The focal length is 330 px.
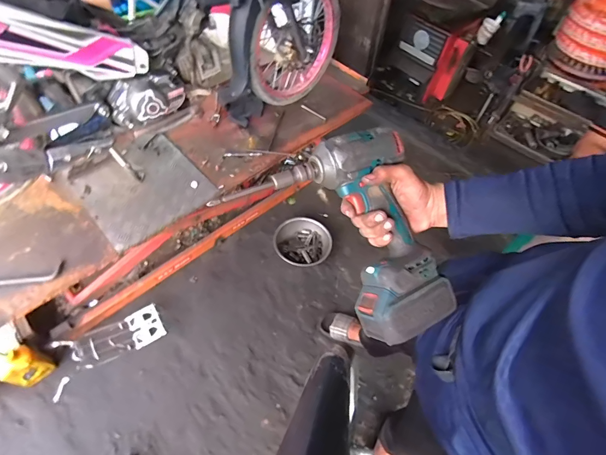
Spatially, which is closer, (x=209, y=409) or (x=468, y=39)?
(x=209, y=409)

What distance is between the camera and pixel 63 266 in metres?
1.041

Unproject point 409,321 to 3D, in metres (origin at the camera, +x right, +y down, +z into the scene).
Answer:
(0.126, 0.111, 0.397)

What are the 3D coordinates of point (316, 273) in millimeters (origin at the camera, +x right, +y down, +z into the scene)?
(64, 213, 1562)

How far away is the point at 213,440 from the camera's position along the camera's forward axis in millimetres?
1161

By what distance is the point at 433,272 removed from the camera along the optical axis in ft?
1.375

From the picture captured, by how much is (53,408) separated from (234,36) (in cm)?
144.1

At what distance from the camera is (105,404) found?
46.65 inches

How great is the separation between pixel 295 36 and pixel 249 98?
13.43 inches

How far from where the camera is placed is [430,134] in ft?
6.680

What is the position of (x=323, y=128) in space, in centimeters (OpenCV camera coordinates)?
(9.2, -45.0, 151.9)

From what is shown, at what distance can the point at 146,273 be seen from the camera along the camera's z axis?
1.485 metres

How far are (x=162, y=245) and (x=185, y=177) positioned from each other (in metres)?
0.452

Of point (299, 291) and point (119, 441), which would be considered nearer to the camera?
point (119, 441)

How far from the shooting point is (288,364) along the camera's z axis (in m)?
1.320

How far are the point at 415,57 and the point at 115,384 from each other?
8.365 feet

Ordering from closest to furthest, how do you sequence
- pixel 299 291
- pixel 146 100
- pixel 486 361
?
pixel 486 361
pixel 146 100
pixel 299 291

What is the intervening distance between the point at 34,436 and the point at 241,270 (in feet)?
2.932

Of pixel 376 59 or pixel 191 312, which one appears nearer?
pixel 191 312

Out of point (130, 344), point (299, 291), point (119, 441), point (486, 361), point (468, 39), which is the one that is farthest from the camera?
point (468, 39)

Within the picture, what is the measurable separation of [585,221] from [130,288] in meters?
1.473

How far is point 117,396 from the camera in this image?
1199mm

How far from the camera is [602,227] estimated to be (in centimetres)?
37.0
